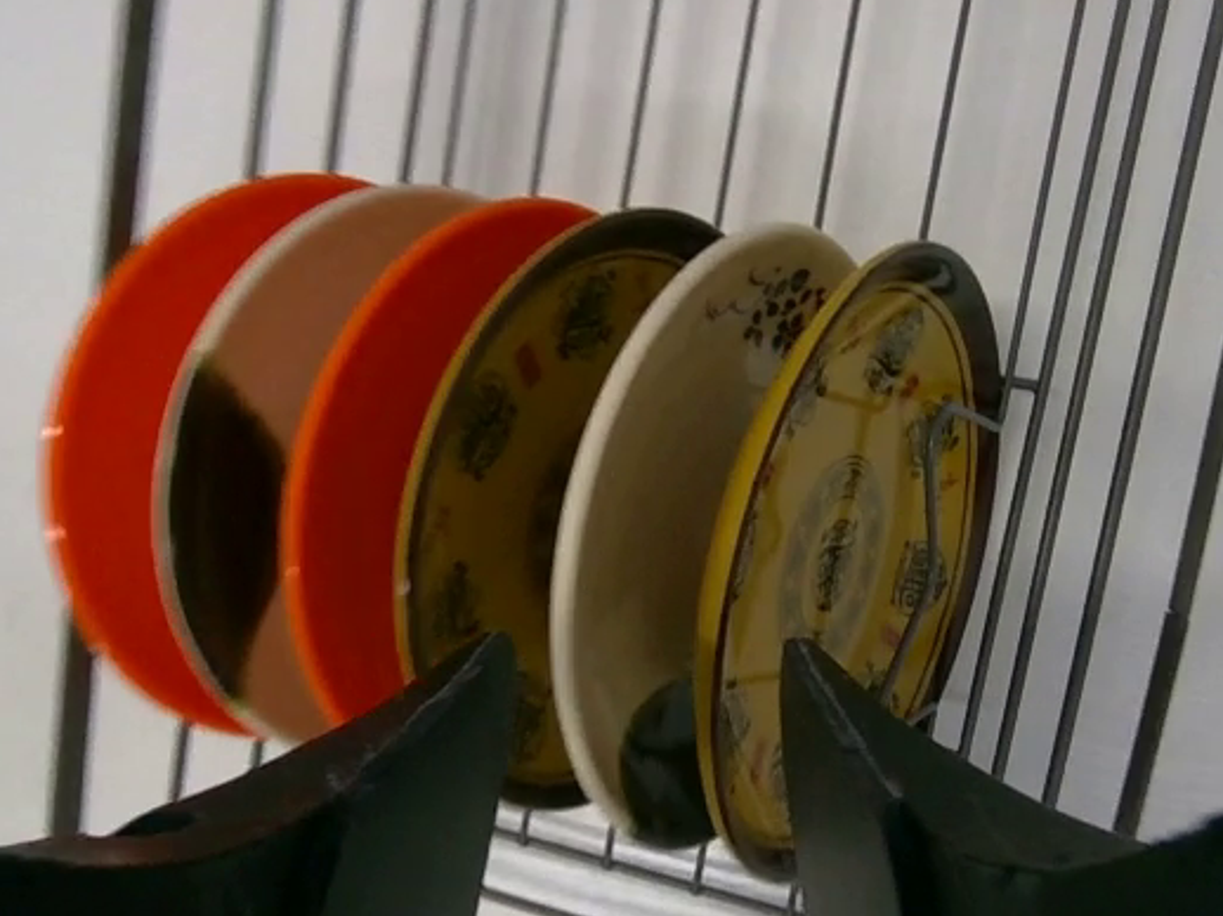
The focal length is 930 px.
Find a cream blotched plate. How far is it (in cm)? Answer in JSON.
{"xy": [697, 364], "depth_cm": 18.7}
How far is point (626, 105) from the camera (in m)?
0.30
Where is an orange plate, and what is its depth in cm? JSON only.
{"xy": [371, 393], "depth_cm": 18.3}
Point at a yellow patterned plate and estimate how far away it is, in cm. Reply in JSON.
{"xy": [818, 541], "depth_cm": 21.5}
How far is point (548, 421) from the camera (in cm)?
21.2
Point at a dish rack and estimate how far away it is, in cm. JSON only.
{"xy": [1117, 50], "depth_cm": 26.7}
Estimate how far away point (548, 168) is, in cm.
31.0
